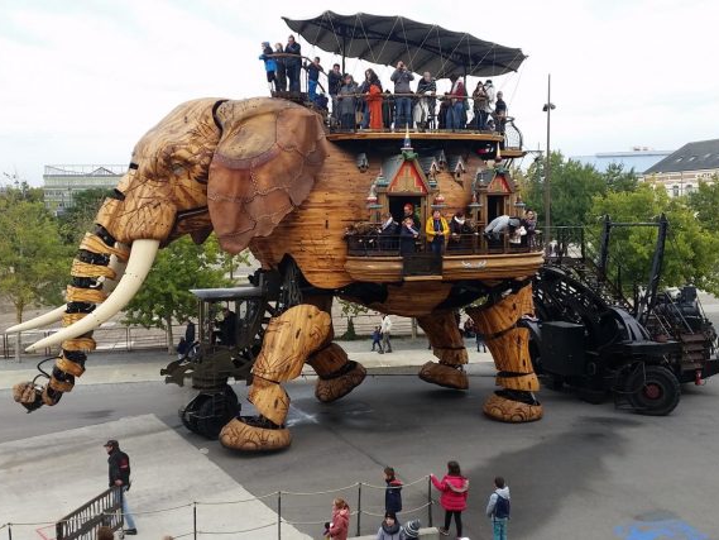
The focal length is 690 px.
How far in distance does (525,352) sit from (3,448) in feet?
35.1

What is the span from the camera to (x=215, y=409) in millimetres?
13821

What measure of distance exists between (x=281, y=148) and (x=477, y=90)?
190 inches

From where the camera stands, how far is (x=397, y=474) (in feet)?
38.9

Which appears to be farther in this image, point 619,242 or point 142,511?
point 619,242

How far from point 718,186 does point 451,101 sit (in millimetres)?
27882

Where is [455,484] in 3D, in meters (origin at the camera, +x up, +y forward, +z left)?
(-2.89, 9.34, -1.29)

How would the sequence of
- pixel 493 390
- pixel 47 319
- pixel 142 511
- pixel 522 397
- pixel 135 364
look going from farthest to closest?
pixel 135 364 → pixel 493 390 → pixel 522 397 → pixel 47 319 → pixel 142 511

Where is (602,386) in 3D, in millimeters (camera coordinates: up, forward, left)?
(-2763, 16469, -5769)

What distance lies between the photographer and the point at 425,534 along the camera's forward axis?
30.9 feet

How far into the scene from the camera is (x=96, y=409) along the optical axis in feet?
53.7

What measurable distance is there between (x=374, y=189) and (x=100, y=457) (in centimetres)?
715

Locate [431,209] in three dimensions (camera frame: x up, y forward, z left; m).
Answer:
(1.20, 13.75, -1.43)

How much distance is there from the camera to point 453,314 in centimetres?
1775

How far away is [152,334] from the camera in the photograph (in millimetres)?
29652

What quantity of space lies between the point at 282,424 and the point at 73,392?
7.88m

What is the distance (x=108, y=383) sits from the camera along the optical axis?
62.9 feet

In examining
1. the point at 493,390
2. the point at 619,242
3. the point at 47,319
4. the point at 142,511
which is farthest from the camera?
the point at 619,242

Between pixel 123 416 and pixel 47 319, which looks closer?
pixel 47 319

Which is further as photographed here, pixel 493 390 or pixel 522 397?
pixel 493 390

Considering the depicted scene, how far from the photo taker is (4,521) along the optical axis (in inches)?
396

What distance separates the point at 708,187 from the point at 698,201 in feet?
2.88

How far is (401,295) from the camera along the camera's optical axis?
46.7ft
